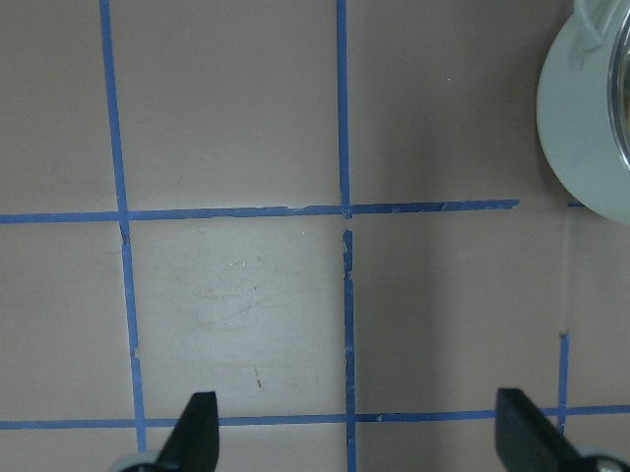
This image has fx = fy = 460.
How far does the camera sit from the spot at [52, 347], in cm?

Looks like 50.8 centimetres.

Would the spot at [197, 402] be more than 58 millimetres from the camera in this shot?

Yes

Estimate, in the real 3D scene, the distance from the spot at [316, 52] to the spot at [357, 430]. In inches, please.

Close to 16.4 inches.

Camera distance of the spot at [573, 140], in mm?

Approximately 403 millimetres.

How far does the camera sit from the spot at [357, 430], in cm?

Roughly 52.1 centimetres from the viewpoint.

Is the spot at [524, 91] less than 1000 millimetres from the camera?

Yes

